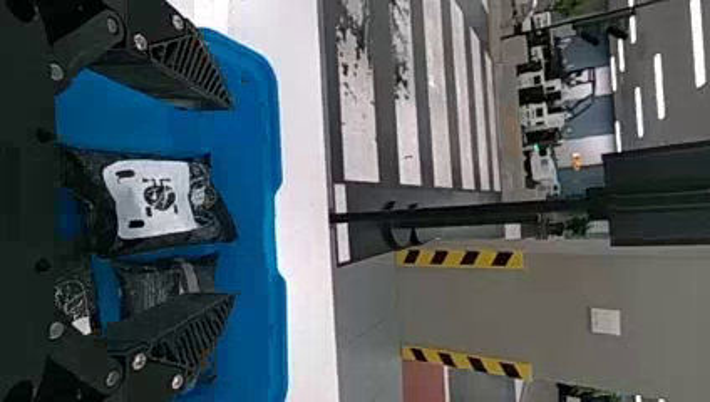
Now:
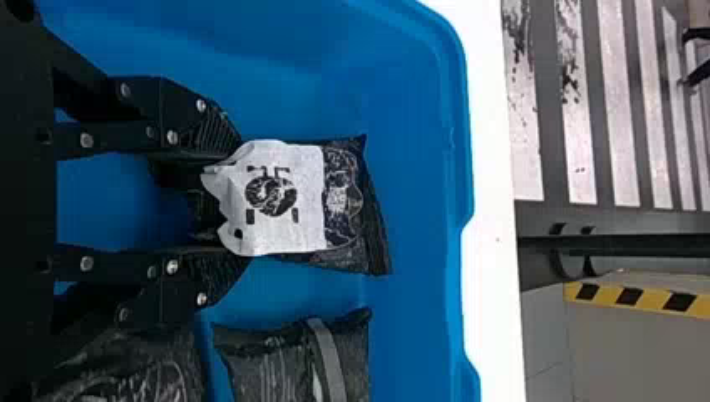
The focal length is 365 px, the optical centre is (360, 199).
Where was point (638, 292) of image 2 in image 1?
[445, 253]
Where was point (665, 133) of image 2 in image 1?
[471, 129]
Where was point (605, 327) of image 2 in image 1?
[424, 283]
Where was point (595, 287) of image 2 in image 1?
[417, 252]
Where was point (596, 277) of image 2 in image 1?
[420, 245]
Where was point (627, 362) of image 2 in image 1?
[437, 308]
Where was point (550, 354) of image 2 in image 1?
[383, 309]
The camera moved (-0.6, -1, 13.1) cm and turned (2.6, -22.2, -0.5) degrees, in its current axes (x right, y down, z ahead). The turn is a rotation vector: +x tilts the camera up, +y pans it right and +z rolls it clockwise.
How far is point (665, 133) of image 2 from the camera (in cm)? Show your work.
Match in image 1: (471, 129)
Lens distortion: small
Corrected for the turn = (471, 129) rotated by (-2.6, 22.2, 0.5) degrees = (656, 134)
Disparity in x = 656 - 665 = -9 px, too small to triangulate
Estimated depth ≈ 313.9 cm
